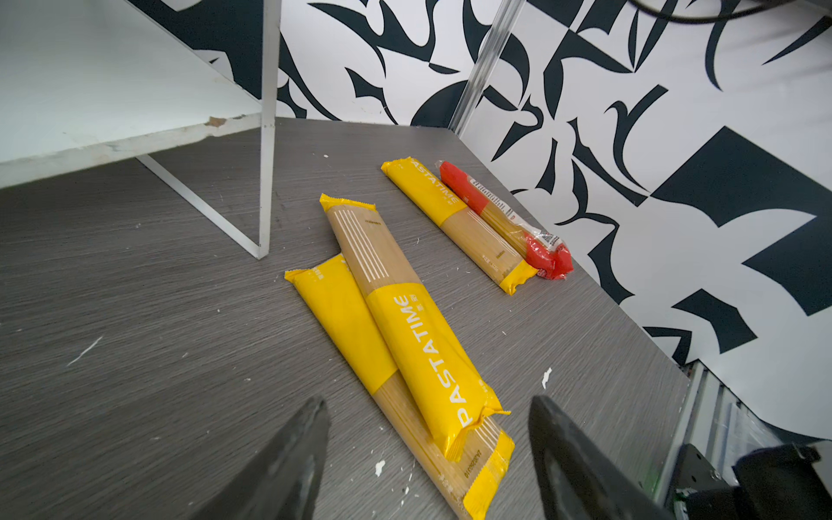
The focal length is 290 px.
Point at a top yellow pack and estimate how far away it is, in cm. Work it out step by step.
Location: (446, 210)
Endpoints: (394, 160), (523, 282)
Size in pixels = sqrt((523 - 394)^2 + (282 - 160)^2) = 178 px
Physical size: about 29.5 cm
Distance from the camera = focal length * physical size / size in pixels = 290 * 29.5 / 178 = 48.1 cm
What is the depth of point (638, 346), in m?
0.500
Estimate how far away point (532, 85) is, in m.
0.670
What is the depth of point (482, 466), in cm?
25.3
